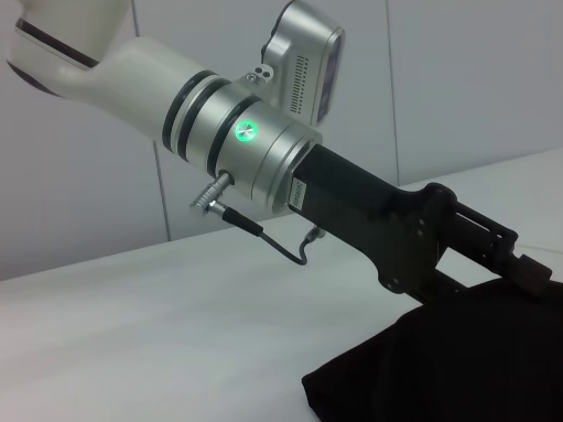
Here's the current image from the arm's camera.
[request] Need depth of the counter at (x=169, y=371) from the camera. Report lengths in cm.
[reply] Estimated at 46.3 cm.
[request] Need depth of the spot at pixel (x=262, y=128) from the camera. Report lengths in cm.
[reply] Estimated at 40.6 cm.
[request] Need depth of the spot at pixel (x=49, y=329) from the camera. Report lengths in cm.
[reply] Estimated at 57.5 cm.
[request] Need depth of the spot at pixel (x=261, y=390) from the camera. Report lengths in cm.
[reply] Estimated at 42.0 cm.
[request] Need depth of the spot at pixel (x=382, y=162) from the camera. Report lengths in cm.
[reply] Estimated at 107.2 cm.
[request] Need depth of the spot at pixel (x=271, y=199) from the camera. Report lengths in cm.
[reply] Estimated at 40.9 cm.
